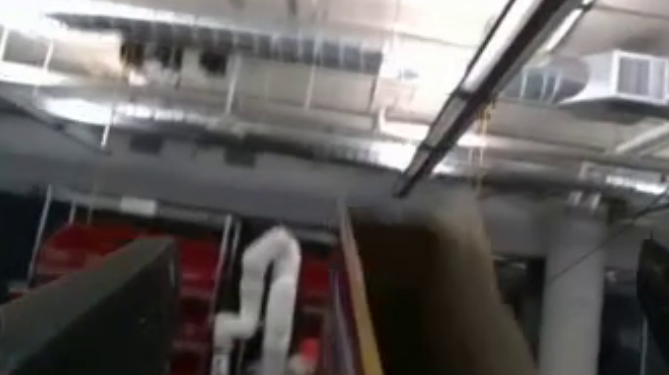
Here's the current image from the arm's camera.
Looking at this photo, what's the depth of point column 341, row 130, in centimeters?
Around 497.4 cm
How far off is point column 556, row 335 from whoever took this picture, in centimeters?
Around 539.7 cm
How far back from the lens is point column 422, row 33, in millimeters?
Around 3894 mm
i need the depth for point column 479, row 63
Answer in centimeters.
Around 255.8 cm
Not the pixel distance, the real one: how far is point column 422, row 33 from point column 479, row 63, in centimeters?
Around 140.6 cm
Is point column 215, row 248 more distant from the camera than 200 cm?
Yes
